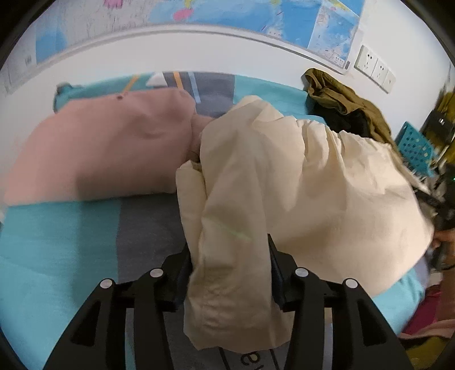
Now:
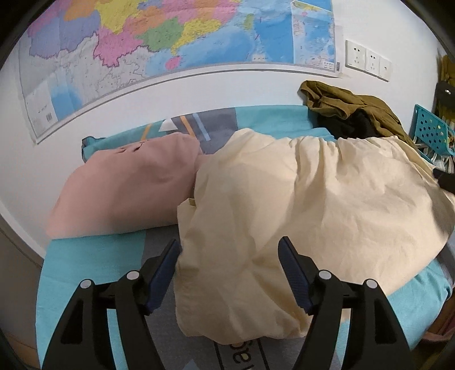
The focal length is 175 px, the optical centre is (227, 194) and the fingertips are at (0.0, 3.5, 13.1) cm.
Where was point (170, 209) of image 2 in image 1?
[160, 173]
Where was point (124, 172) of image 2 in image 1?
[103, 123]
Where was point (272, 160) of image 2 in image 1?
[284, 136]
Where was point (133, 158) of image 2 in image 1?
[116, 109]
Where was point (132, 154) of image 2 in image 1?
[115, 105]
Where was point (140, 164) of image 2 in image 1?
[125, 114]
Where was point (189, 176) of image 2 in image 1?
[187, 136]
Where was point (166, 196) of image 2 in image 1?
[155, 157]
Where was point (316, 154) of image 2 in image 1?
[325, 141]
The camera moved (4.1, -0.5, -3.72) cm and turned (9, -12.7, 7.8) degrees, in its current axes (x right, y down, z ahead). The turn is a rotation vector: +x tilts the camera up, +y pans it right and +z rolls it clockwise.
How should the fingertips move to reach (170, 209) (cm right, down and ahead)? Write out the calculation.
In image 1: (160, 173)
Lens distortion: small
Without the rotation = (160, 173) rotated by (-9, 12.7, -7.8) degrees = (201, 207)
Parallax in x = 201 − 170 = 31 px
Pixels from centre = 201 − 227 = -26 px
Depth = (focal length × move right − pixels from centre × move ahead) ÷ parallax = (175 × 4.1 − (-26) × (-3.72)) ÷ 31 = (717.5 − 96.72) ÷ 31 = 620.78 ÷ 31 = 20.0 cm
Right of the camera ≈ -6.7 cm
Down from the camera ≈ 1.8 cm
From the fingertips = (right, down, depth) − fingertips = (-6.7, 1.8, 20.0) − (0.0, 3.5, 13.1) = (-6.7, -1.7, 6.9) cm
Between the fingers? no
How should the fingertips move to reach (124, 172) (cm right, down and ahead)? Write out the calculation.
In image 1: (103, 123)
Lens distortion: too large to triangulate
Estimated depth ≈ 21.9 cm
Right of the camera ≈ -14.7 cm
Down from the camera ≈ -3.1 cm
From the fingertips = (right, down, depth) − fingertips = (-14.7, -3.1, 21.9) − (0.0, 3.5, 13.1) = (-14.7, -6.6, 8.8) cm
Between the fingers? no
